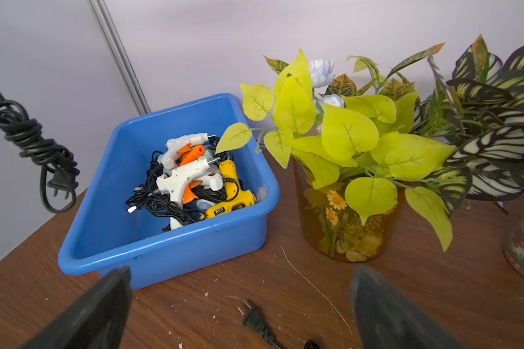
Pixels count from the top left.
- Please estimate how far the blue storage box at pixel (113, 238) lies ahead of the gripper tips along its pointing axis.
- 244mm
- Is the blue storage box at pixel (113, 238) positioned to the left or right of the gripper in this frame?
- left
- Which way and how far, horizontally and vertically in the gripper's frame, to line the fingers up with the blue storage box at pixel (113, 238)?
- 217mm left, then 233mm down
